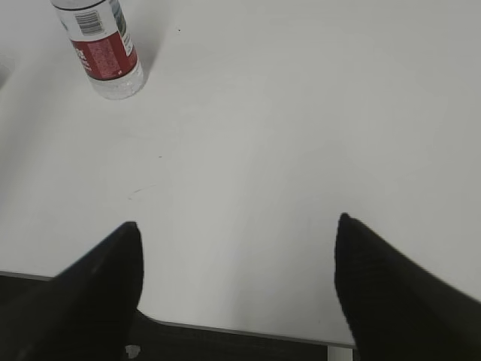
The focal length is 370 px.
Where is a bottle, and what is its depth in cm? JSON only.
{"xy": [102, 47], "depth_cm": 38.7}
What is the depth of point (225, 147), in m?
0.408
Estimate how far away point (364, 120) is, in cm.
42.5
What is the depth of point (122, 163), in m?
0.399
